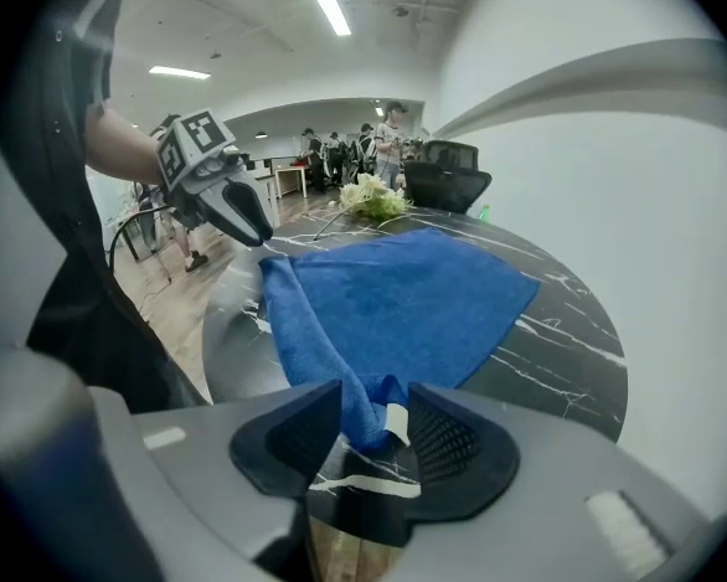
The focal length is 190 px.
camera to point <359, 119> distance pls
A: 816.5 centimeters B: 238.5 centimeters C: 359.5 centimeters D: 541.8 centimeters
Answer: C
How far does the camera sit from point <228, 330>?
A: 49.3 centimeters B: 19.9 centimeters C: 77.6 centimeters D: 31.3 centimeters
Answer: B
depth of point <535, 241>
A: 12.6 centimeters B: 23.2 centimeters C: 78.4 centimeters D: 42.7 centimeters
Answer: C
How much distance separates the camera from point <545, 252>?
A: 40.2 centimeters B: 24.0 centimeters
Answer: A
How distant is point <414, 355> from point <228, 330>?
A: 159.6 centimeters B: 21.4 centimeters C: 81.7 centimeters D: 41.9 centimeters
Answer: B
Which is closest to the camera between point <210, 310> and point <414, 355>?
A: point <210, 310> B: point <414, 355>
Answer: B
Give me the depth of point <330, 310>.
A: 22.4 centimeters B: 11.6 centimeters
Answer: A
